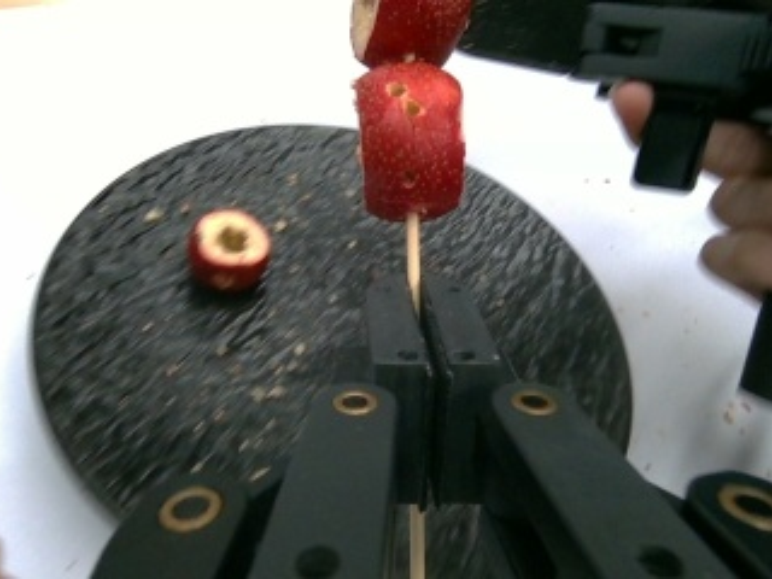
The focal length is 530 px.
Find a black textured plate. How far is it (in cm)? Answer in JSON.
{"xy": [184, 370], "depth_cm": 16.8}
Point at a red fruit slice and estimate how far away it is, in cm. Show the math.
Position in the image: (406, 90)
Opposite edges: (407, 63), (414, 210)
Size in the image = sqrt((414 - 407)**2 + (210 - 63)**2) = 147 px
Real size ~ 2.6 cm
Depth = focal length * real size / size in the image = 530 * 2.6 / 147 = 9.4 cm
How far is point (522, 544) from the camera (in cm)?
6.6
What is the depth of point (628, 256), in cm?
27.5
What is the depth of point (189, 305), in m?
0.185
